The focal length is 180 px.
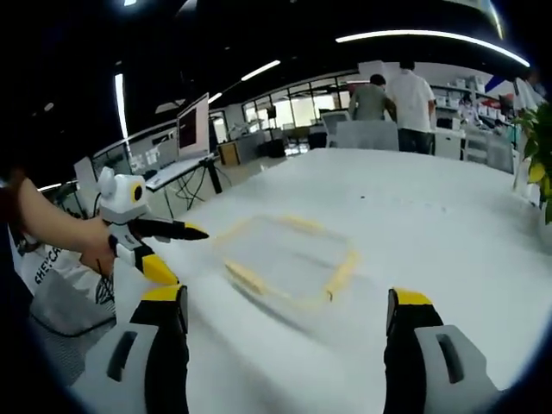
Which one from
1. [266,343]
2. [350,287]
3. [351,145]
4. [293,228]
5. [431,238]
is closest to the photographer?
[266,343]

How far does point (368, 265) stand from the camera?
24.3 cm

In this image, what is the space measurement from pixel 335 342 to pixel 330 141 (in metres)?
1.838

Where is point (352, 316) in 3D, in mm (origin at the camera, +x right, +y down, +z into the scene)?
(82, 126, 180)

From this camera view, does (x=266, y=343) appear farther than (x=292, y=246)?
No

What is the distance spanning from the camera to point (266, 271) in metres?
0.280

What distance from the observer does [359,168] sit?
24.82 inches

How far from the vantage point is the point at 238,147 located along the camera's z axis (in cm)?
452.8

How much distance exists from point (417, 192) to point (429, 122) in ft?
6.822

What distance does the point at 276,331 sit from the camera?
0.182 metres

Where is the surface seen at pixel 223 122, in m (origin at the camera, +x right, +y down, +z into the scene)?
(-1.889, -2.776, 5.151)

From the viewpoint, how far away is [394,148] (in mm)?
1049

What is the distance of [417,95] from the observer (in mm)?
1389

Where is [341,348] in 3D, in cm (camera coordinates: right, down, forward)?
(6.2, 14.7, 14.6)

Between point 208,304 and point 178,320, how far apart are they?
7.66 inches

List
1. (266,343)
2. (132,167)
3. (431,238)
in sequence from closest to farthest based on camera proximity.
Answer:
(266,343) → (431,238) → (132,167)

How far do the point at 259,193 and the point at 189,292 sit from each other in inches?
15.56

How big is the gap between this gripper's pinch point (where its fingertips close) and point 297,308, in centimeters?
10.7

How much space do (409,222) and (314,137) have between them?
3969 mm

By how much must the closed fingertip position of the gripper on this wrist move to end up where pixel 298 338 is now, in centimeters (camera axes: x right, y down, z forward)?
(0.6, 9.0, 4.2)

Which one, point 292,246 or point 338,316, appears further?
point 292,246

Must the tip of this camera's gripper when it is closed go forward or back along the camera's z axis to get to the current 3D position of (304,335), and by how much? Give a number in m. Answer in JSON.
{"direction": "forward", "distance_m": 0.044}

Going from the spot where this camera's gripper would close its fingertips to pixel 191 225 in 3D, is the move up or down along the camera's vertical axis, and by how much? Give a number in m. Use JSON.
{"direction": "up", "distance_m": 0.028}

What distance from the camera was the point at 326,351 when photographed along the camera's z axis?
148 millimetres

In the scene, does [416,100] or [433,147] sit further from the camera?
[433,147]

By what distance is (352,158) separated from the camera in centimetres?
77.2

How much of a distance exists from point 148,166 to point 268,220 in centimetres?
542.8
